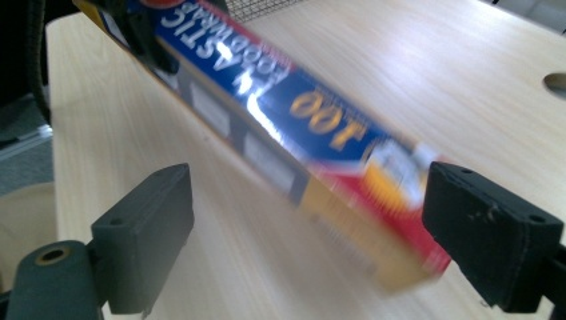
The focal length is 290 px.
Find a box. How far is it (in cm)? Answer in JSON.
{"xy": [345, 168], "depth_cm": 13.3}
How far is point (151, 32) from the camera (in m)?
0.169
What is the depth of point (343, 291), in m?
0.203
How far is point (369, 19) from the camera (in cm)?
41.8
